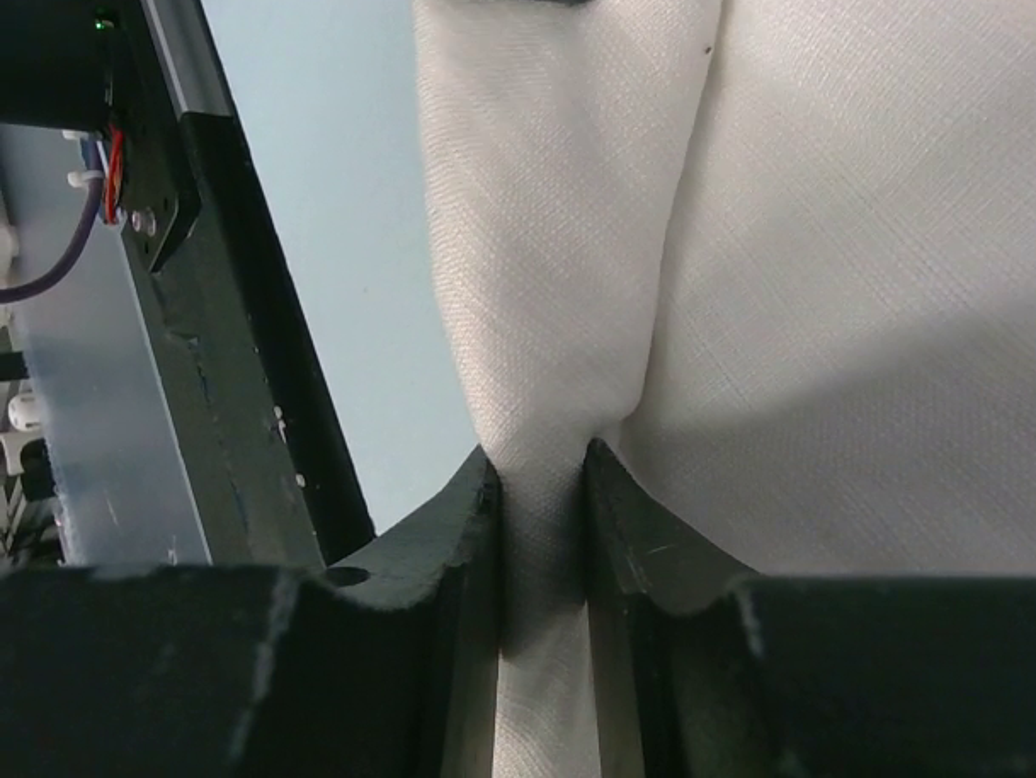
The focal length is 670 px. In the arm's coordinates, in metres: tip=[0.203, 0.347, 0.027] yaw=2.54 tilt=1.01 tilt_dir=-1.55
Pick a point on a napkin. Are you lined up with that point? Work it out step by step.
Napkin: pixel (851, 268)
Where the gripper would land if lowered vertically: (579, 440)
Gap right in the image ≈ 0.061 m
Gap up in the image ≈ 0.038 m
Image right, in the arm's axes = (cos(yaw), sin(yaw)) = (cos(2.54), sin(2.54)) = (-0.824, 0.566)
Image up, in the arm's axes = (-sin(yaw), cos(yaw)) = (-0.566, -0.824)
Move = gap right * image right + gap up * image up = 0.061 * (-0.824, 0.566) + 0.038 * (-0.566, -0.824) = (-0.072, 0.003) m
New position = tip + move = (0.203, 0.347) + (-0.072, 0.003) = (0.131, 0.350) m
Distance to move = sqrt((-0.072)^2 + 0.003^2) = 0.072 m
Lined up (within 0.02 m)? 0.072 >= 0.02, so no
